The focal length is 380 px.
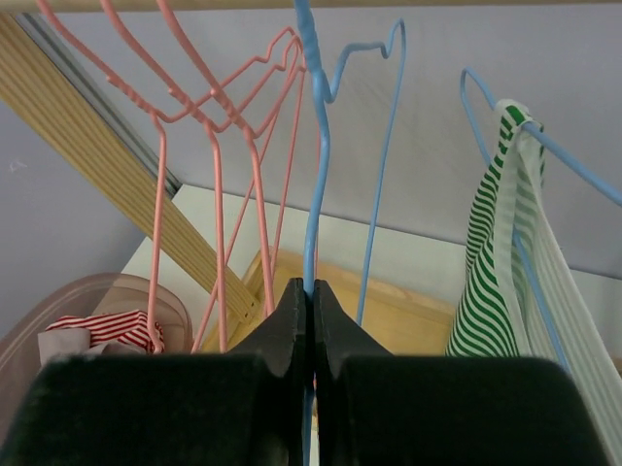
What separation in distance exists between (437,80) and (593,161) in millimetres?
195

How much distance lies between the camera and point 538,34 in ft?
1.090

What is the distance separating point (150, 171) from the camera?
0.880 meters

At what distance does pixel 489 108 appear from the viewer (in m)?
0.413

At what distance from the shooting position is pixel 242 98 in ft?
1.872

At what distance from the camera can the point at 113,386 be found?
0.032 metres

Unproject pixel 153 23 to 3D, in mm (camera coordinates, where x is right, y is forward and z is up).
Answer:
(-221, 514, 292)

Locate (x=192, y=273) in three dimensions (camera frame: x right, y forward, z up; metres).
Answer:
(-0.166, 0.518, -0.049)

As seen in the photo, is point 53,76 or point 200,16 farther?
point 200,16

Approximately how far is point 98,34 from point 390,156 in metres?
0.487

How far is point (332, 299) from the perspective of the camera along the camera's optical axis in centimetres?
11.9

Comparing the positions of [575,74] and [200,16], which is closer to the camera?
[575,74]

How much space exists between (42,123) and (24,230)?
18.74 inches

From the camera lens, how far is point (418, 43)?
1.263 feet

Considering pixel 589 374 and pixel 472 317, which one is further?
pixel 472 317

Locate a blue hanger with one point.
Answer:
(324, 165)

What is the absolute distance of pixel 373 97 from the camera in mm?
469

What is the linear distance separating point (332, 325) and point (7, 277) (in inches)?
31.31
